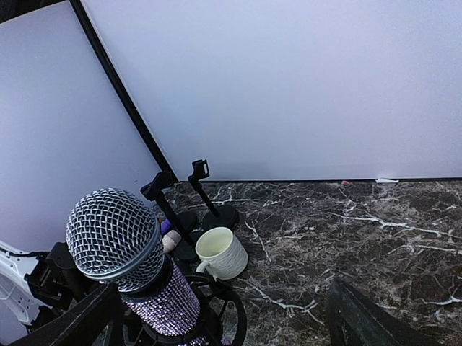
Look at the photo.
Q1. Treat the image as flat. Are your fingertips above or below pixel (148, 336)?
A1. above

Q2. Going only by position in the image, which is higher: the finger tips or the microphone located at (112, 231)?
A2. the microphone located at (112, 231)

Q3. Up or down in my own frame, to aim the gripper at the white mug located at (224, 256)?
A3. down

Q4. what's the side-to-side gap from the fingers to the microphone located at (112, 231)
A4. left by 5 centimeters

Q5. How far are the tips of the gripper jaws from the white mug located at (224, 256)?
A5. 41 centimeters

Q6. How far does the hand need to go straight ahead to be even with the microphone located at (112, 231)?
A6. 2 centimeters

